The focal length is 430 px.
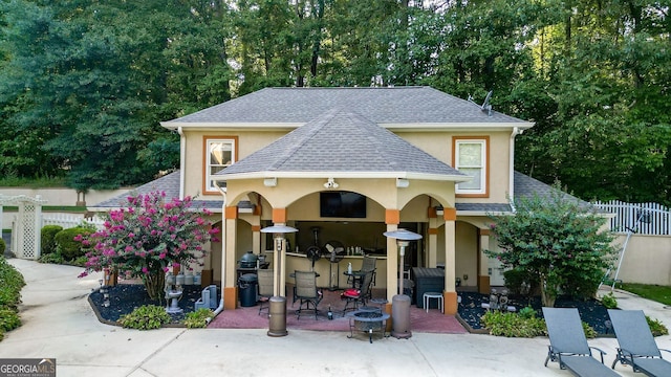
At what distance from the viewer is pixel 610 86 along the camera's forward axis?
18531mm

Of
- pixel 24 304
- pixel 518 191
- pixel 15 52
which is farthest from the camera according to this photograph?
pixel 15 52

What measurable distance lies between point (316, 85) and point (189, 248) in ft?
51.7

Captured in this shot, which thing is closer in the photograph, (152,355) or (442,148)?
(152,355)

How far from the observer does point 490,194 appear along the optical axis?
1311 cm

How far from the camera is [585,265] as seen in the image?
977cm

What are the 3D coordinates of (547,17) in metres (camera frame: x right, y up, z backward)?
(9.50, 7.67, -19.16)

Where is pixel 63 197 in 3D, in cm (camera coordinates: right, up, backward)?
(-1617, -53, -2545)

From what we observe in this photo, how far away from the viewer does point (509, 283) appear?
12555 mm

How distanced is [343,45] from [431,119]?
1522cm

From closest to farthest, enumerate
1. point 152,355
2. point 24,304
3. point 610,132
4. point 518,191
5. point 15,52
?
point 152,355
point 24,304
point 518,191
point 610,132
point 15,52

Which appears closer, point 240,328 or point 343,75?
point 240,328

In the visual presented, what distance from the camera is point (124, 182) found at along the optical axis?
25516 mm

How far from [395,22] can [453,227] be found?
15.8 meters

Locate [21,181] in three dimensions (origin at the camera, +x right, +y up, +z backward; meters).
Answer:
(-18.99, 0.41, -25.89)

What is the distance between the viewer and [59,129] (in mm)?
27328

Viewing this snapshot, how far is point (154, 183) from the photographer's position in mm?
14836

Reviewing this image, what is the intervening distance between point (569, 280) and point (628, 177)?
10.3m

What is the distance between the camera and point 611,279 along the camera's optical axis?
14.5 metres

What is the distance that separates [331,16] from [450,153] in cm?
1778

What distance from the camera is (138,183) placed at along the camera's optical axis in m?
25.6

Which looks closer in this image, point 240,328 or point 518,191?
point 240,328

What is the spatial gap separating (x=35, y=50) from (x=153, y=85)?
6260 millimetres
